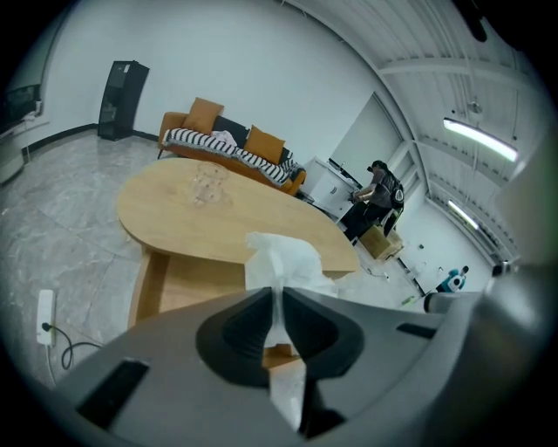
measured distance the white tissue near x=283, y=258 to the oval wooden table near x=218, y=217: 26.6 cm
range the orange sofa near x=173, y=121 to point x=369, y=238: 366.0 cm
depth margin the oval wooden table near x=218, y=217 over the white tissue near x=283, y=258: 21.0 cm
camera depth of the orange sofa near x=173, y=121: 94.6 cm
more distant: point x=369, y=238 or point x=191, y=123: point x=369, y=238
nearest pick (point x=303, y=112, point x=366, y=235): point x=303, y=112
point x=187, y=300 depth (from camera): 24.2 cm
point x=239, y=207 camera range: 40.9 cm
